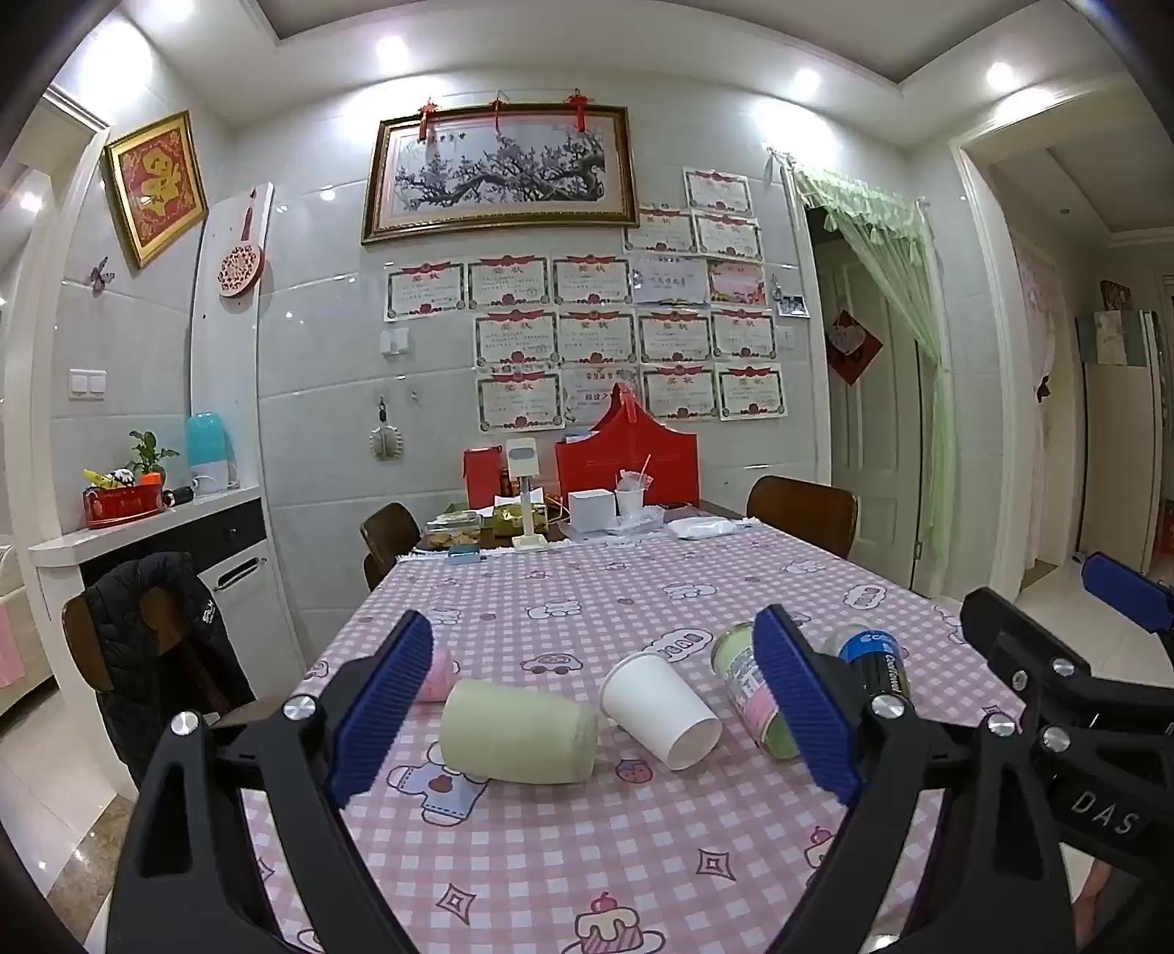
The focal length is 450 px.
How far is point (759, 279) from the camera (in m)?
1.501
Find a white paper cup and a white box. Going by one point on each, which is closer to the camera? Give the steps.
White paper cup: at (661, 709), depth ~ 31.0 cm
White box: at (591, 511), depth ~ 110.3 cm
Comparison: 31.0 < 110.3
Closer to the camera: white paper cup
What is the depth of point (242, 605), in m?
1.100
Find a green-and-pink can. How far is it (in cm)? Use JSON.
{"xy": [749, 690], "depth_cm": 32.2}
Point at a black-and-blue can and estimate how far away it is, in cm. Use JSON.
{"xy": [877, 661], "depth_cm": 30.0}
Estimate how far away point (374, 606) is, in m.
0.658
